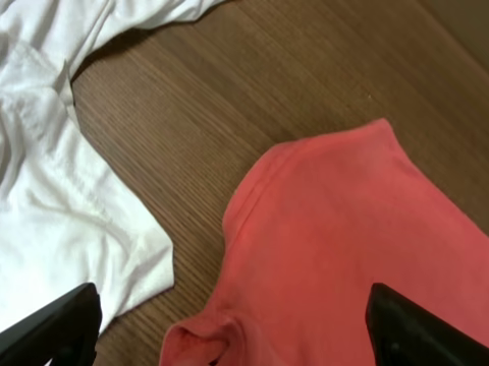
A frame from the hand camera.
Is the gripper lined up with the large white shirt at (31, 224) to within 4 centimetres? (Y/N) N.
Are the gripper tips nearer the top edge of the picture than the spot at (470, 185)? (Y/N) N.
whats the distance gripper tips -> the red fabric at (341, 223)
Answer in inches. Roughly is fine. 5
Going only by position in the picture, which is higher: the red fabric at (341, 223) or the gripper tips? The red fabric at (341, 223).
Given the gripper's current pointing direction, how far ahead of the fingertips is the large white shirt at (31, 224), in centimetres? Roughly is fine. 5
